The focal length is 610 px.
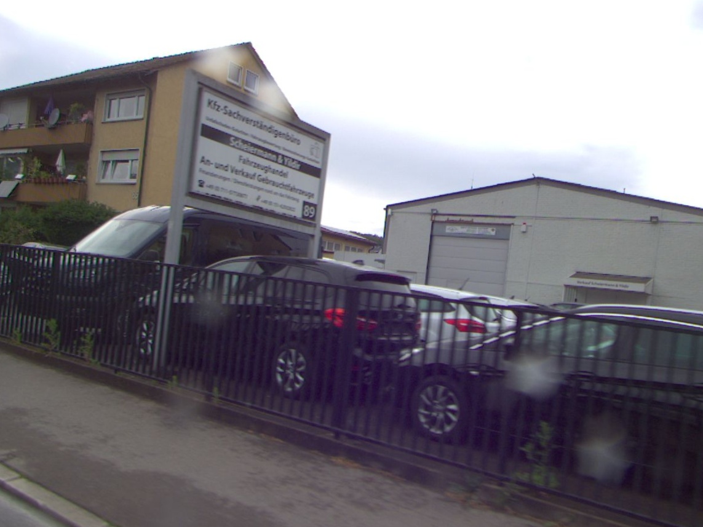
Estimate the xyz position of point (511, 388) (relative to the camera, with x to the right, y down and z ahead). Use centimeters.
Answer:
(117, 88, 432)

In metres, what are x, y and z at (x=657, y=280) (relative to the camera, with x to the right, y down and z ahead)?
(11.71, 0.60, 22.43)

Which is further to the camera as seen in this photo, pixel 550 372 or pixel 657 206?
pixel 657 206

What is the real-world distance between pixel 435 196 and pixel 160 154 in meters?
12.4

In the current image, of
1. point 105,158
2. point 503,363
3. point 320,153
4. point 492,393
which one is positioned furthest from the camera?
point 105,158

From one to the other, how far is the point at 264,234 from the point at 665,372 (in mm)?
8992

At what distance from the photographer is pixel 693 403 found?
163 inches

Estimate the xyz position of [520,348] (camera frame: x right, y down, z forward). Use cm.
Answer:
(124, 60, 435)

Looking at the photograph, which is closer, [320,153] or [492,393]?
[492,393]

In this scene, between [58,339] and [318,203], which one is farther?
[318,203]

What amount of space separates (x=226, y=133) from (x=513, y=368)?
5.25m

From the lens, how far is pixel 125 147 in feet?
93.8

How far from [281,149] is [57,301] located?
3.55m

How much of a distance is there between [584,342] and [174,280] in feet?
17.1

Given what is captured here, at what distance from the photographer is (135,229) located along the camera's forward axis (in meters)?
12.0

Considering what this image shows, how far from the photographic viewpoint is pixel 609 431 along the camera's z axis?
4534mm

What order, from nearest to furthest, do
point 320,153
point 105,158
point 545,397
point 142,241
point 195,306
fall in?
point 545,397
point 195,306
point 320,153
point 142,241
point 105,158

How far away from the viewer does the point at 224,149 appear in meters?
8.13

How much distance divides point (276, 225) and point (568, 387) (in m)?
5.27

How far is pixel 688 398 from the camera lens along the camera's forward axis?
4332mm

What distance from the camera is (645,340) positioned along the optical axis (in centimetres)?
389

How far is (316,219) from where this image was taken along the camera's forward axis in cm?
960

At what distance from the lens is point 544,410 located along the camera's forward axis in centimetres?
425
